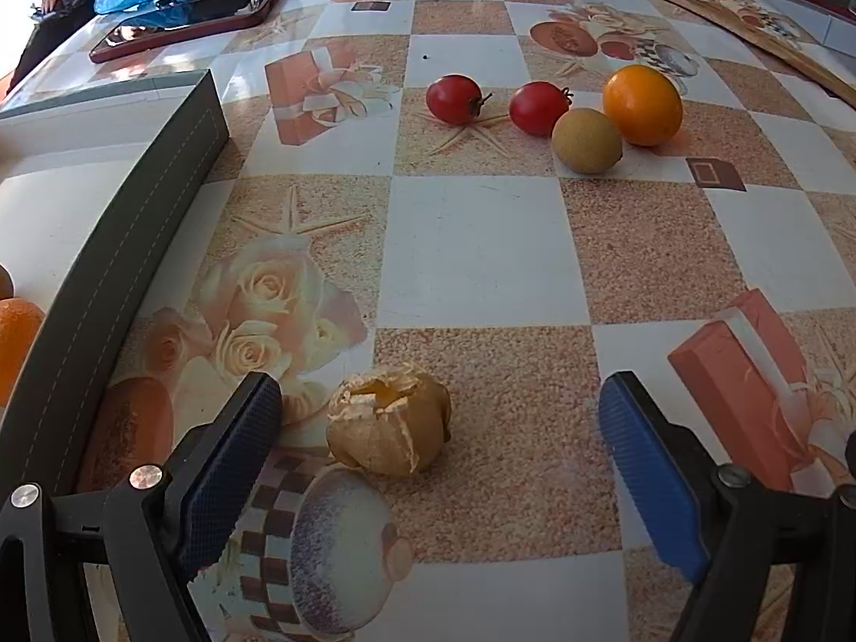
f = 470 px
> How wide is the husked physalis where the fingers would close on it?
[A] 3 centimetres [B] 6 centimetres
A
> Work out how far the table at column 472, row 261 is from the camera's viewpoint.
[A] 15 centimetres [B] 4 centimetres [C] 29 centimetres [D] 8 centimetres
A
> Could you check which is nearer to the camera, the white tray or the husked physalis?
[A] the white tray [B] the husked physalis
B
